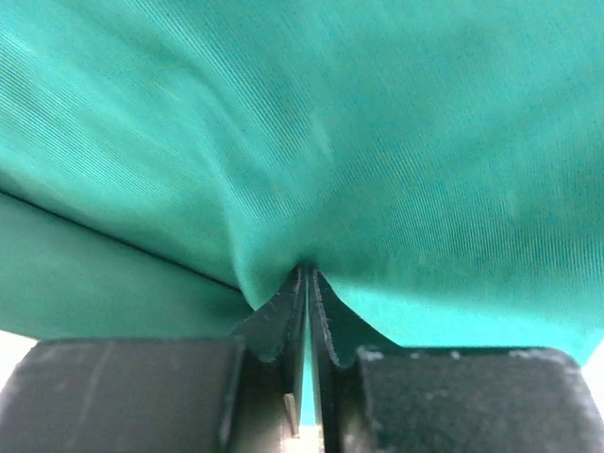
(1) If you stretched a string from pixel (x=323, y=223) straight to pixel (x=489, y=310), how long would it be (mm)?
Solution: 76 mm
(2) I want to know how far pixel (x=293, y=300) is from the camera. Give it in mm.
Solution: 107 mm
(3) Tell me the distance from the camera to pixel (x=280, y=288). Give it in mm.
Solution: 119 mm
(4) If you stretched a string from pixel (x=41, y=372) straight to pixel (x=280, y=288), how long would it be (mm)?
Solution: 89 mm
(5) What depth does the camera see pixel (x=41, y=372) at (mm)?
Solution: 32 mm
(6) Judging from the image, how far is pixel (x=204, y=189) from pixel (x=293, y=300) (mm)?
Solution: 49 mm
(7) Quick one: depth of pixel (x=489, y=310) (mm)?
Solution: 144 mm
(8) What's the camera depth reading for pixel (x=204, y=189) (mm)?
Solution: 124 mm
